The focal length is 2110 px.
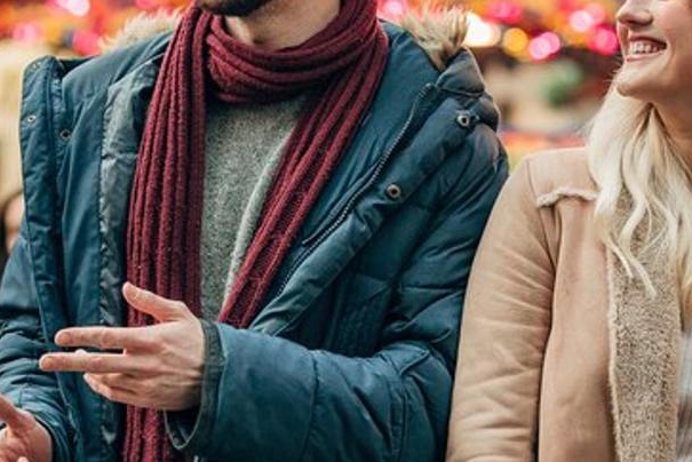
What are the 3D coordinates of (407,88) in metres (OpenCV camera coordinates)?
(0.09, -0.20, 3.04)

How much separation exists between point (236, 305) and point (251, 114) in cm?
32

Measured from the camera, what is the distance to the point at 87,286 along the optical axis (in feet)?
9.67

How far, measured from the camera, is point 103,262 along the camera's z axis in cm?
295

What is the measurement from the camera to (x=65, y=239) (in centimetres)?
300

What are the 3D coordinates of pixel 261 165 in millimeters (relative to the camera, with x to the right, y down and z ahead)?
(-120, -93, 2992)

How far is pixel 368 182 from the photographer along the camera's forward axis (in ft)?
9.53

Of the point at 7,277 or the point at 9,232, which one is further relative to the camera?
the point at 9,232

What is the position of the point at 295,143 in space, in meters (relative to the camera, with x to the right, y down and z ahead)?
(-0.07, -0.12, 2.97)

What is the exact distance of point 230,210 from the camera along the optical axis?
2971 mm

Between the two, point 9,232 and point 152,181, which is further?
point 9,232

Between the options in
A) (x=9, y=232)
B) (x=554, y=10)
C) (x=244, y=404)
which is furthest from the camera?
(x=554, y=10)

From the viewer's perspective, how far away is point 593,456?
2.85 m

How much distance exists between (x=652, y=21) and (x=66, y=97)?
2.80ft

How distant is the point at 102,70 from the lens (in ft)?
10.2

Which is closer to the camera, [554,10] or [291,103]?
[291,103]

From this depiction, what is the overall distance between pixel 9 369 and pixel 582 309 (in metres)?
0.81

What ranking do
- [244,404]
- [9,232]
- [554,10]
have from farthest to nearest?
[554,10] → [9,232] → [244,404]

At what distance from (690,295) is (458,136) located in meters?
0.39

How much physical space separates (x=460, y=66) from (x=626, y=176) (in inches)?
11.6

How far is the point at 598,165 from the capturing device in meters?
3.03

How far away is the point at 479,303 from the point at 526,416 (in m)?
0.17

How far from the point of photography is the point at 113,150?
9.82 feet
